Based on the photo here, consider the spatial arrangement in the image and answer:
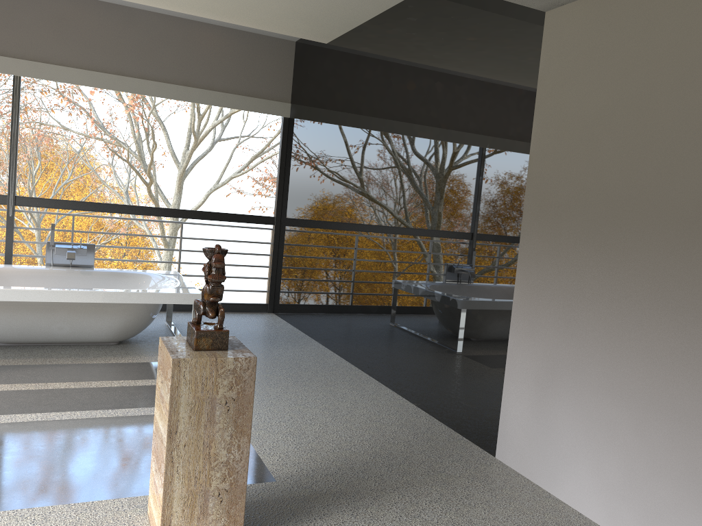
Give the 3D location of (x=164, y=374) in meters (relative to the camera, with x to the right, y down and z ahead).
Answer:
(-0.66, 0.41, 2.14)

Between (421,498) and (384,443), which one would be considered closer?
(421,498)

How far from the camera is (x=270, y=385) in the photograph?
13.6 feet

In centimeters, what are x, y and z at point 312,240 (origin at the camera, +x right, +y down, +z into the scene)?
(-36, -16, 583)

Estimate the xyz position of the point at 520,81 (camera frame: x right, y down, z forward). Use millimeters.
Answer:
(892, -924, 3194)

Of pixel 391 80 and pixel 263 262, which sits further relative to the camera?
pixel 263 262

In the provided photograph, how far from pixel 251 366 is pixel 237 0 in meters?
3.59

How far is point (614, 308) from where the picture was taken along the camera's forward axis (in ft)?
8.44

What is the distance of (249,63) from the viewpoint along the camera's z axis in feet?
21.1

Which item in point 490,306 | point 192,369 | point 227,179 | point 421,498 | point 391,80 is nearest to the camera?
point 192,369

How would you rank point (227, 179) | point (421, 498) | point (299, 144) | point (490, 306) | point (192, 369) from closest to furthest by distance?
point (192, 369)
point (421, 498)
point (490, 306)
point (299, 144)
point (227, 179)

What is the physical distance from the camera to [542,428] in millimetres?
2921

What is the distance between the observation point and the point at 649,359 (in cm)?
241

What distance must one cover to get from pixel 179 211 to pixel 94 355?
2.20m

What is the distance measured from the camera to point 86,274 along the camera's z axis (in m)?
5.31

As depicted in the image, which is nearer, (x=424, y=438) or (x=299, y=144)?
(x=424, y=438)

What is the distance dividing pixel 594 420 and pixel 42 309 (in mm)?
3723

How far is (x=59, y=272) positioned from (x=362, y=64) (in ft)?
10.3

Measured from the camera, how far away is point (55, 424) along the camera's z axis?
3127 millimetres

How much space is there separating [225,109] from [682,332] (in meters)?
7.19

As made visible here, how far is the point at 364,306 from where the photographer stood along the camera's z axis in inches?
187

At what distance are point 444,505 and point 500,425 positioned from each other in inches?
27.7

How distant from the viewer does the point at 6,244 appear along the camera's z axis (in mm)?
5692
